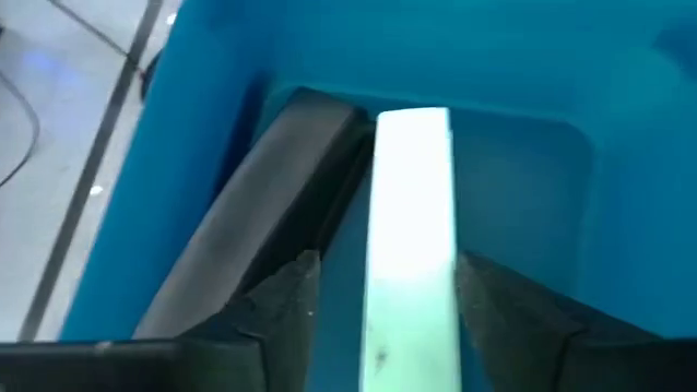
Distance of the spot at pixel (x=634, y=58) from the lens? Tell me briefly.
Depth: 12.1 cm.

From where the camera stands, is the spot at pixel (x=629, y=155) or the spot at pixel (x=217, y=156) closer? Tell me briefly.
Should be the spot at pixel (x=629, y=155).

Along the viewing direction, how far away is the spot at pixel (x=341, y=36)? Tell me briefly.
I'd estimate 15.3 cm.

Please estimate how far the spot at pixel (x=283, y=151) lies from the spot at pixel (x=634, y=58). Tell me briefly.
Approximately 12.8 cm.

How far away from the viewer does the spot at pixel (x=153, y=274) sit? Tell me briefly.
Around 15.1 cm.

